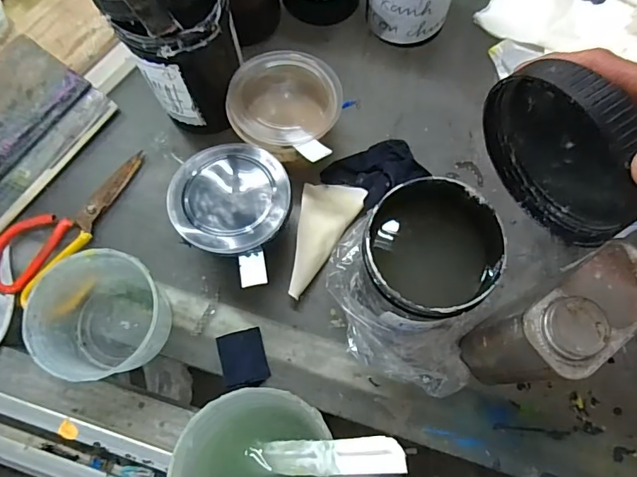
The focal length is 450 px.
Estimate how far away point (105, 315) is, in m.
0.395
